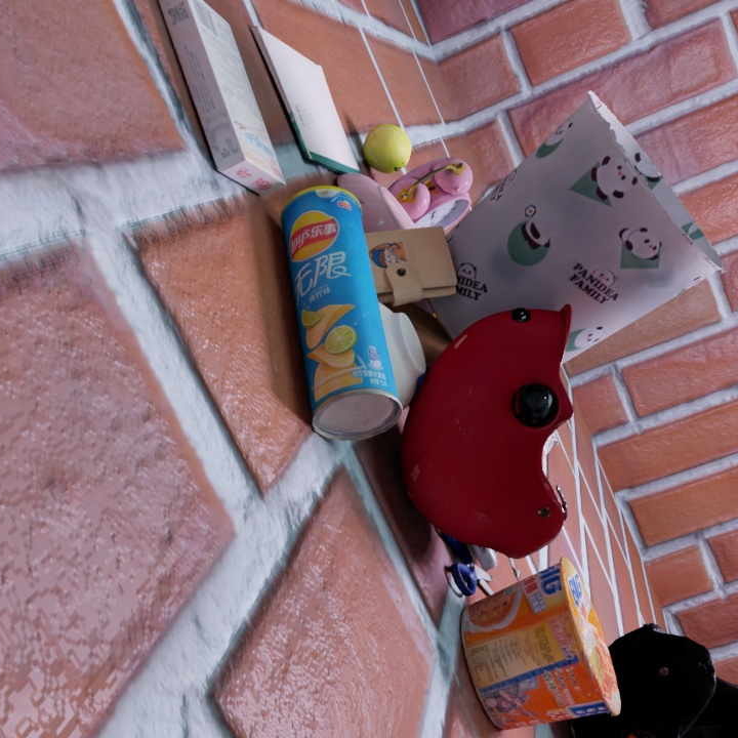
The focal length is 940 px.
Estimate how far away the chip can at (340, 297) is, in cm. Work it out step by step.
Edges: (321, 185), (360, 440)
Real size across the line of sight ≈ 20.9 cm
Apparent size = √((360 − 321)² + (440 − 185)²) = 258 px
Distance = focal length × real size / apparent size = 940 × 20.9 / 258 = 76.1 cm
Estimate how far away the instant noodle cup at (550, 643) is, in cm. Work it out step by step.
Edges: (562, 558), (614, 715)
Real size across the line of sight ≈ 15.8 cm
Apparent size = √((614 − 562)² + (715 − 558)²) = 165 px
Distance = focal length × real size / apparent size = 940 × 15.8 / 165 = 90.0 cm
